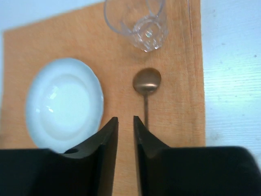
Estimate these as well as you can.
Question: distance camera the bronze spoon near (146, 81)
No need to be exact.
Answer: The range from the camera to the bronze spoon near (146, 81) is 10 inches.

Question: Please report how much more distance separates the camera from the white plate near (63, 101) than from the orange placemat near (175, 106). No need to be exact.
Answer: The offset in depth of the white plate near (63, 101) relative to the orange placemat near (175, 106) is 3 inches.

Question: Distance between the white plate near (63, 101) and the orange placemat near (175, 106) please
No need to be exact.
Answer: Taking depth into account, the white plate near (63, 101) and the orange placemat near (175, 106) are 9 inches apart.

Question: how far away is the spot at pixel (5, 138) from the camera in this shot
No need to be exact.
Answer: In this image, the depth of the spot at pixel (5, 138) is roughly 15 inches.

Question: Tell me how far into the scene the spot at pixel (139, 73) sits, measured from the camera. No need to be exact.
Answer: From the lens, the spot at pixel (139, 73) is about 11 inches away.

Question: What's the distance to the spot at pixel (63, 84) from the camera position? No need to be exact.
Answer: From the viewpoint of this photo, the spot at pixel (63, 84) is 13 inches away.

Question: please estimate depth for the spot at pixel (49, 5)
No need to be exact.
Answer: Looking through the camera, the spot at pixel (49, 5) is about 15 inches away.

